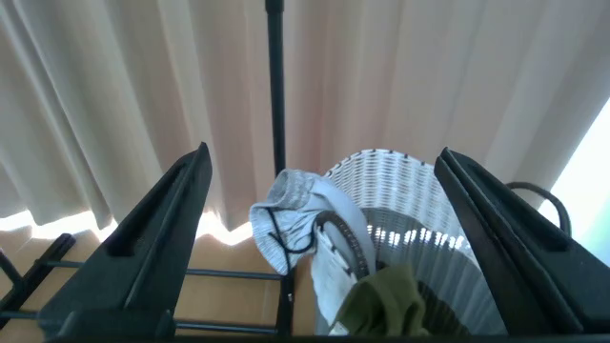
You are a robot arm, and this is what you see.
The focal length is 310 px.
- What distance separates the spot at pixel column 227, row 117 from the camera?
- approximately 81.1 centimetres
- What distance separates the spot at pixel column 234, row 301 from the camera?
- approximately 78.7 centimetres
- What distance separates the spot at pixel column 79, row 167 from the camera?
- approximately 86.1 centimetres
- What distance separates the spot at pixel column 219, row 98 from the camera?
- approximately 77.6 centimetres
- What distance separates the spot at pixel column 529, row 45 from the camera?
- approximately 67.2 centimetres
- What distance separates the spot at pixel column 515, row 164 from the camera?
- approximately 84.7 centimetres
